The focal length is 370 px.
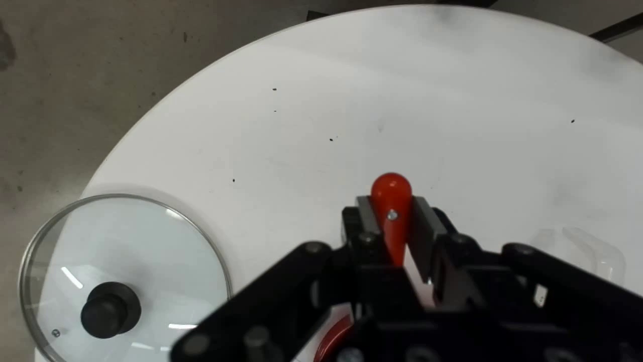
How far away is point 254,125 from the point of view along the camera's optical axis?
1.321 feet

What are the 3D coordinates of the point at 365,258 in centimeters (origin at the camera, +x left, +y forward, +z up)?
(-1.4, 11.6, -2.4)

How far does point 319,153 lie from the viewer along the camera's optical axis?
406 millimetres

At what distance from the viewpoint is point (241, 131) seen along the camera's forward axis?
1.325 feet

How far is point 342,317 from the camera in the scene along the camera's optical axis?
0.377 meters

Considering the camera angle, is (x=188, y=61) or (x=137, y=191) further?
(x=188, y=61)

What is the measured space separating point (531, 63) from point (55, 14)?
4.234 ft

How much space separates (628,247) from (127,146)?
0.569 m

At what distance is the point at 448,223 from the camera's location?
146mm

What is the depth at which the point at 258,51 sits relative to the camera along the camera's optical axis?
392mm

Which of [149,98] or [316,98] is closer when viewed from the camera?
[316,98]

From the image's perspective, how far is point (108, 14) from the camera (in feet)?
3.596

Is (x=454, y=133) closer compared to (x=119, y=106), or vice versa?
(x=454, y=133)

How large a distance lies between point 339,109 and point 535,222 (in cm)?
25.2

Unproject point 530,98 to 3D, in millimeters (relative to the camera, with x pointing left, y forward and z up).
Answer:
(-222, 392, 88)

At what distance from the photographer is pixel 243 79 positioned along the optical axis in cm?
39.6

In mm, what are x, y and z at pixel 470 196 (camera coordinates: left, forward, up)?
(-166, 408, -17)

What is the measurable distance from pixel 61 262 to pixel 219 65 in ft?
0.947

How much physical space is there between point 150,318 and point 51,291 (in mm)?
118

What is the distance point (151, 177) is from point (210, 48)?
0.809 meters

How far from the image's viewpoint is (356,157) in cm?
40.5
